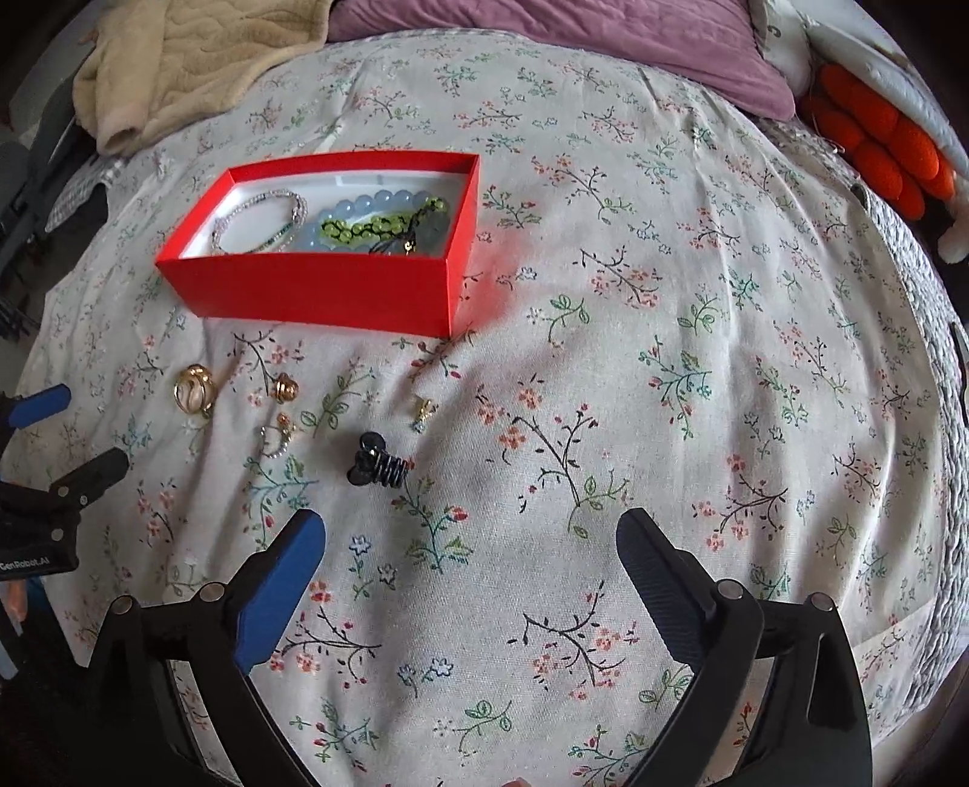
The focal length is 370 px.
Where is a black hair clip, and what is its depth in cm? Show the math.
Position in the image: (379, 463)
Edges: (355, 455), (407, 474)
Apparent span = sqrt((407 - 355)^2 + (474 - 455)^2) = 55 px
True span ≈ 2.5 cm
Distance from the camera = focal length * true span / apparent span = 370 * 2.5 / 55 = 16.8 cm
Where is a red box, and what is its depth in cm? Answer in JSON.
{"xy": [315, 290], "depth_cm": 16.4}
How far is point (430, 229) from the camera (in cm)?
16.1
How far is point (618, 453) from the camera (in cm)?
16.4
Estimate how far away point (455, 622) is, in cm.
13.5
